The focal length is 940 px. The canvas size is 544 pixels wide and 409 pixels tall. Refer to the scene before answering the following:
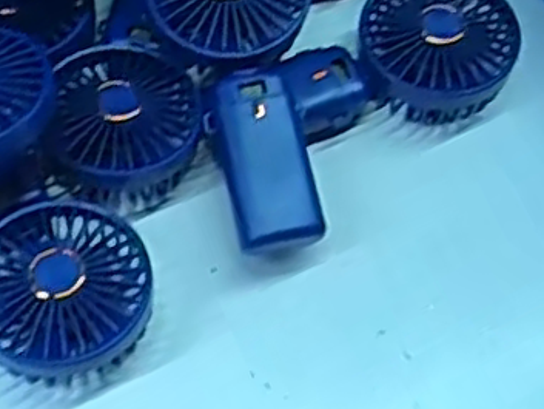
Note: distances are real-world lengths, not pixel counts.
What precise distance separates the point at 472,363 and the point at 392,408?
4.8 cm

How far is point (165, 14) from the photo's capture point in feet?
1.606

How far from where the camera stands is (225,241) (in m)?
0.502

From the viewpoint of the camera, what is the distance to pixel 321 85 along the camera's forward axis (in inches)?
20.56

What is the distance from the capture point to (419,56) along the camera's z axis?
53.1 cm

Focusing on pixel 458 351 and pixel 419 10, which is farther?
pixel 419 10

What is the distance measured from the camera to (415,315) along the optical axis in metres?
0.495

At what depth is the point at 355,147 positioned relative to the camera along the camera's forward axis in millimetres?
541

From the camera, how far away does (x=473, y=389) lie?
47.6cm

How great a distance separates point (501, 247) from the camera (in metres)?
0.536

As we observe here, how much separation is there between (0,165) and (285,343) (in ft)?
0.544

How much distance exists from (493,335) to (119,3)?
0.275 metres

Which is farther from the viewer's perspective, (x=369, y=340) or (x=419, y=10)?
(x=419, y=10)

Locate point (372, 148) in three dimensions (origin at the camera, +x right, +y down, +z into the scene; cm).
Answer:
(5.7, -3.2, 54.4)

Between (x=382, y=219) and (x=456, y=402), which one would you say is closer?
(x=456, y=402)

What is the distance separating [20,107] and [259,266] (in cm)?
15.2

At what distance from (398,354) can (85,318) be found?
0.518 feet

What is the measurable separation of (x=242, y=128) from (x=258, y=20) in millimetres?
58

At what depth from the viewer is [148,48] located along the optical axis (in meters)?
0.513

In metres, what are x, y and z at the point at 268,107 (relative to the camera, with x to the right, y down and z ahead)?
(-0.002, -0.049, 0.483)

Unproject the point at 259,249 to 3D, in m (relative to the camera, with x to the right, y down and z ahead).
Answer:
(-0.006, 0.023, 0.476)
